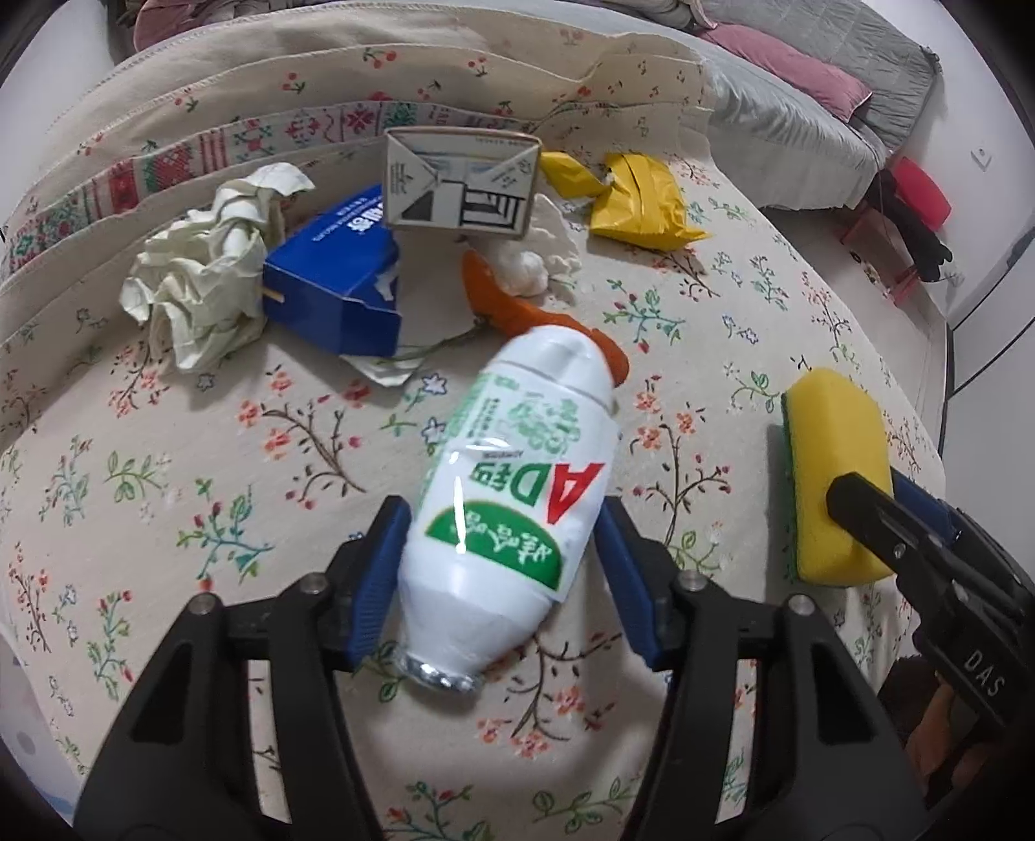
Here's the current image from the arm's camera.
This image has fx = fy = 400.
Query: What's the depth to the white plastic bottle? Use a full sentence.
Result: The camera's distance to the white plastic bottle comes out to 10.6 cm.
Query: Where along the depth axis is the yellow wrapper, counting from the camera? Use a full sentence.
Result: The z-distance from the camera to the yellow wrapper is 19.6 cm.
Query: Verify: width of the white plastic bottle > 3 cm?
Result: Yes
Query: From this vantage point, how far off is the carton? Use a full sentence.
Result: The carton sits 11.0 cm from the camera.
Query: Tell me how far it is between the yellow wrapper at (634, 201) and the blue box at (337, 285). Use a full sentence.
Result: The estimated distance from the blue box to the yellow wrapper is 16.8 cm.
Query: Measure how far the carton at (460, 188) and the white plastic bottle at (512, 492) are from each other. Use a full sentence.
Result: Going straight from the carton to the white plastic bottle covers 9.2 cm.
